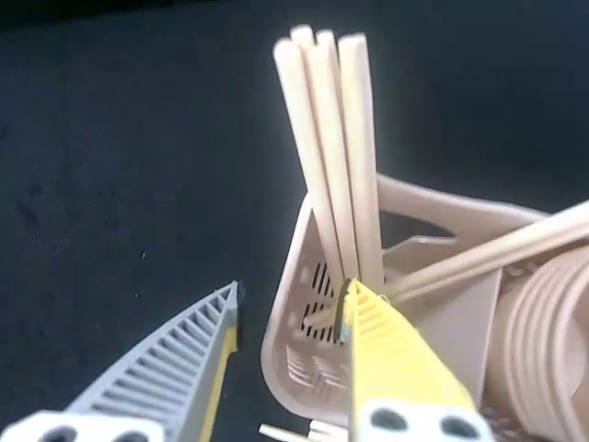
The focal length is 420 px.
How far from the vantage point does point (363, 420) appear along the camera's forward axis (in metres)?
0.075

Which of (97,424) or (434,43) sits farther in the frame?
(434,43)

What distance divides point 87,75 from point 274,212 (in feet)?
0.532

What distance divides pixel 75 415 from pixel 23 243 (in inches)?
9.69

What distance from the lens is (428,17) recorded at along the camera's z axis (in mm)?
300

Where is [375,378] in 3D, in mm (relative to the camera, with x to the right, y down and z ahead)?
(19, 34, 86)

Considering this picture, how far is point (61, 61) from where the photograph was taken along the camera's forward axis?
0.968ft

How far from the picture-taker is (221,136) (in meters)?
0.286

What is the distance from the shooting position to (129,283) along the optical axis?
0.271 metres

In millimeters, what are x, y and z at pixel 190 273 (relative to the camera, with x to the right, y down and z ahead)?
(-61, 38, 272)

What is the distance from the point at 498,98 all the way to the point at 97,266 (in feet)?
0.968

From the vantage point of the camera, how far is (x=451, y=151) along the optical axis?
0.947 feet

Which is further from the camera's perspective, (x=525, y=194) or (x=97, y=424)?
(x=525, y=194)

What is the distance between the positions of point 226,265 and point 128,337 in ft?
0.249

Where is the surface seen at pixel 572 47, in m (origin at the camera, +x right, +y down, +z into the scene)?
(0.208, -0.120, 0.299)

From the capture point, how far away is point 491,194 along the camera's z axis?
0.284 metres

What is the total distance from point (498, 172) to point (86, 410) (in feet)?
0.937

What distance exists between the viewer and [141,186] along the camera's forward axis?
0.921 feet

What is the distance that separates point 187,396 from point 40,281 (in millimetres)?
235

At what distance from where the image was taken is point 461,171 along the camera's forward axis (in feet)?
0.941
